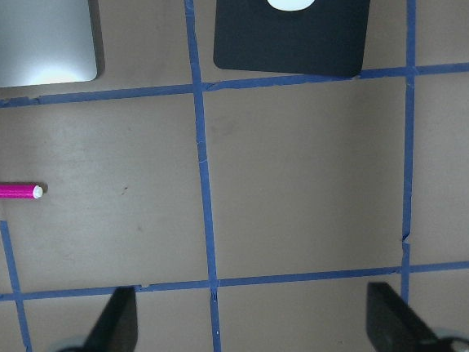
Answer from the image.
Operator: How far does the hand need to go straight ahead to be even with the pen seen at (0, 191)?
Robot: 11 inches
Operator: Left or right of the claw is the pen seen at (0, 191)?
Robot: left
